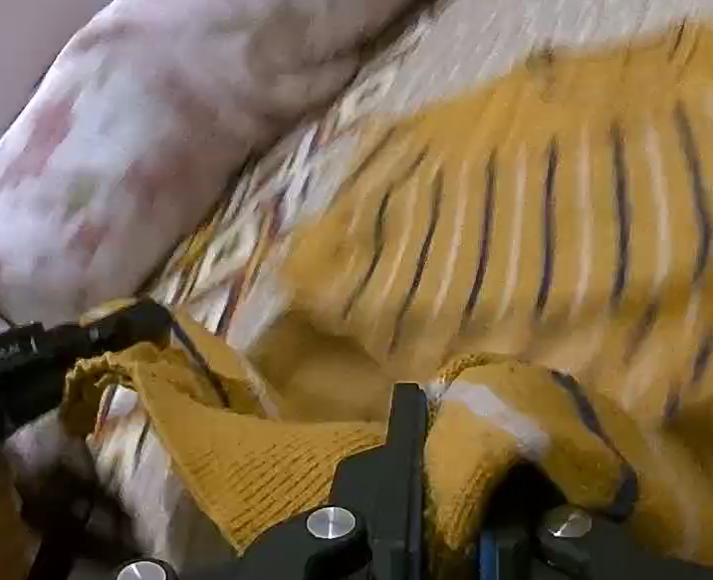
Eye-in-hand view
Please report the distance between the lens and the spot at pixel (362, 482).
9.5 centimetres
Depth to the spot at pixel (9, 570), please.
23.4 centimetres
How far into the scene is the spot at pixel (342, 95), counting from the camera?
72.7 centimetres
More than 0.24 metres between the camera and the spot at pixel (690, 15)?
yep
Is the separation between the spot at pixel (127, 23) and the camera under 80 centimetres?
yep
